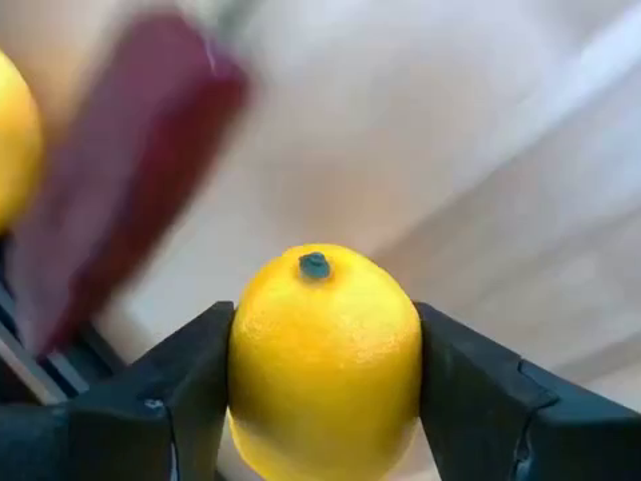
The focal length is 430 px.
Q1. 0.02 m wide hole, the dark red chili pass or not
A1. no

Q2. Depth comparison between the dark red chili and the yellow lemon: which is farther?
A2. the dark red chili

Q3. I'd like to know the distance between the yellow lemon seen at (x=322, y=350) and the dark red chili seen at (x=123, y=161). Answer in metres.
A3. 0.074 m

